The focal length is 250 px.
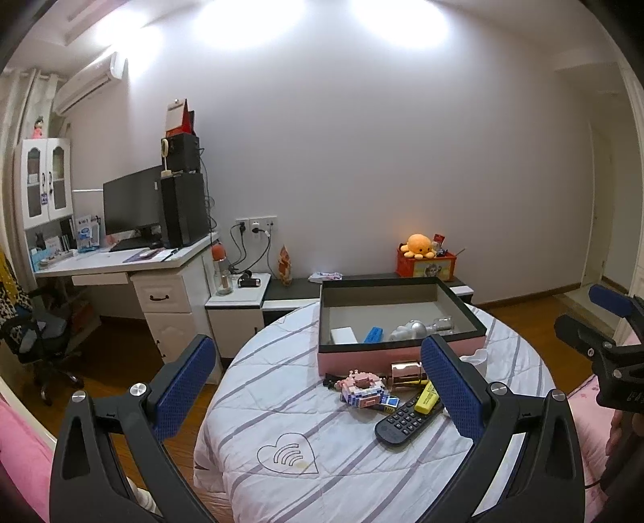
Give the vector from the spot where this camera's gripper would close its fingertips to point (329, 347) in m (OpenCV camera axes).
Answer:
(0.020, 0.084, 0.211)

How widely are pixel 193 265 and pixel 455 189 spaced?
161.7cm

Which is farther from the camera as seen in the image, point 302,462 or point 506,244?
point 506,244

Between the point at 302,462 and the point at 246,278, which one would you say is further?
the point at 246,278

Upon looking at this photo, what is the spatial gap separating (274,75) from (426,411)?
162.5 centimetres

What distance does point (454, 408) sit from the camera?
0.070 m

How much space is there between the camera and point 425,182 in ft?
4.540

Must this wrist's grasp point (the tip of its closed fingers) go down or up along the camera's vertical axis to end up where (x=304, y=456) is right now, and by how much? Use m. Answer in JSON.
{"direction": "down", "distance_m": 0.181}

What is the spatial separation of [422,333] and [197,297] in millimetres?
1044

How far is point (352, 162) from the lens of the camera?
1.339 metres

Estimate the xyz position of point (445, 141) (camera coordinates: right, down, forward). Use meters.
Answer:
(0.831, -0.794, 1.292)

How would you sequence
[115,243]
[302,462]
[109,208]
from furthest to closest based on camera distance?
[115,243] → [109,208] → [302,462]

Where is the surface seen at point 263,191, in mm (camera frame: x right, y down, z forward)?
(-302, -426, 1377)

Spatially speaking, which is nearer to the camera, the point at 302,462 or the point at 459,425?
the point at 459,425

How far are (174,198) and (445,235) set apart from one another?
1630 millimetres

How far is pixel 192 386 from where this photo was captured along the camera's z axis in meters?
0.081

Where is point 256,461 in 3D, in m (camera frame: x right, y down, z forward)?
(-0.067, 0.221, 0.208)

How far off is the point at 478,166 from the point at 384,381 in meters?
1.669

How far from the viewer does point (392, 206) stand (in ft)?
4.692

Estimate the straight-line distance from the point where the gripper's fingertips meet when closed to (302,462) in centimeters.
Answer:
20.0

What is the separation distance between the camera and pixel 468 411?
61 mm

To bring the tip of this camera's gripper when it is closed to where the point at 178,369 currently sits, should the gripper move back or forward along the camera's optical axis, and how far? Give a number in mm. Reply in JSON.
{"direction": "back", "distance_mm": 53}

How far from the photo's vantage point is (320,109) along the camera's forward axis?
4.033ft

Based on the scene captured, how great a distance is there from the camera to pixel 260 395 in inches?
12.35

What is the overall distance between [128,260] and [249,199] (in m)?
0.772

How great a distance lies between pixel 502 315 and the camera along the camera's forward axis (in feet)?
5.167

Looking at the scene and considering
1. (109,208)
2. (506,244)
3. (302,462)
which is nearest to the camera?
(302,462)
